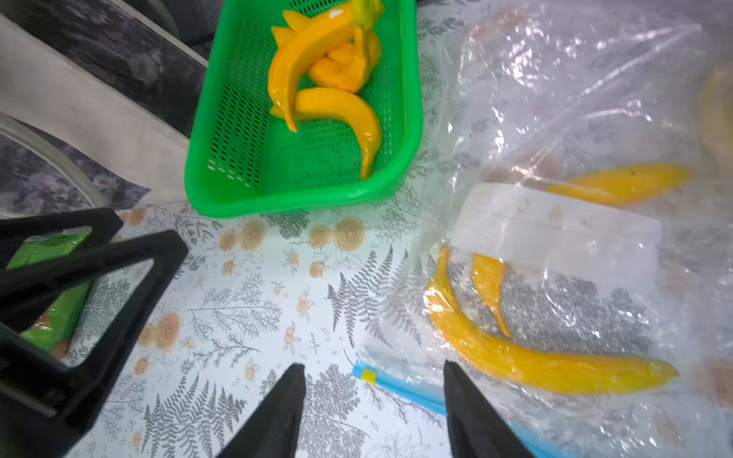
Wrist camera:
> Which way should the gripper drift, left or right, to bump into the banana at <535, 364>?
Right.
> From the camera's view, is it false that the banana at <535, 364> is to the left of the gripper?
Yes.
